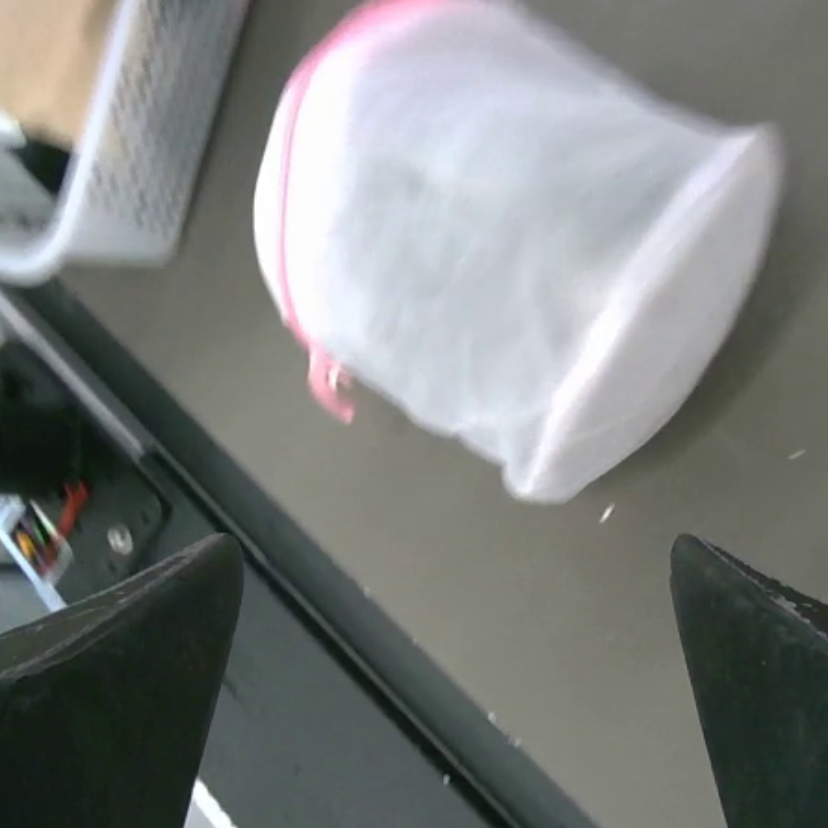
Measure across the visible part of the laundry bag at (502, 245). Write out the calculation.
True span ~ 18.4 cm
Edges: (270, 140), (719, 344)
Span in the image = sqrt((719 - 270)**2 + (344 - 140)**2) = 493 px
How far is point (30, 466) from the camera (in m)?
0.436
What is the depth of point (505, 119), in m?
0.244
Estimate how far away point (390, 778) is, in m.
0.383
